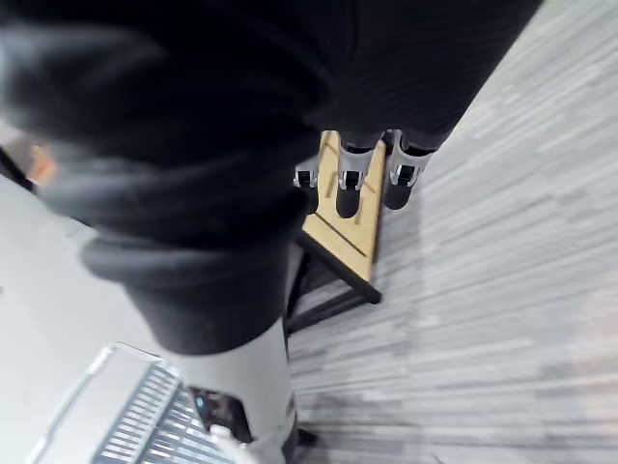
camera-to-point [574, 143] minus camera-to-point [491, 343]?
Close to 4.3 inches.
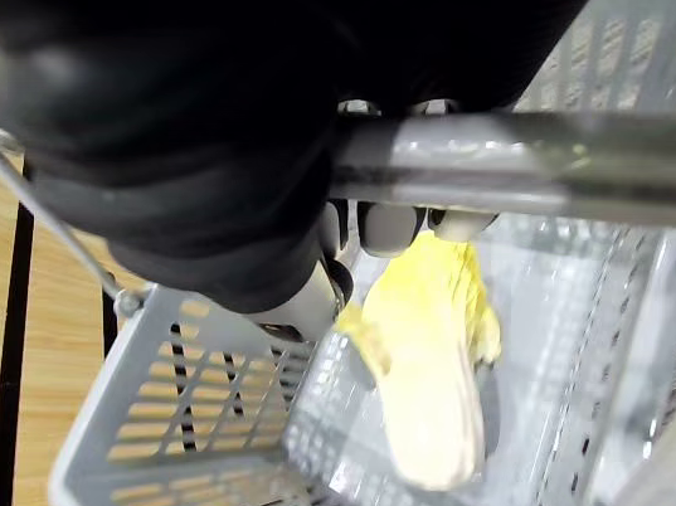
camera-to-point [334, 494] minus camera-to-point [236, 302]?
Close to 9.9 inches.
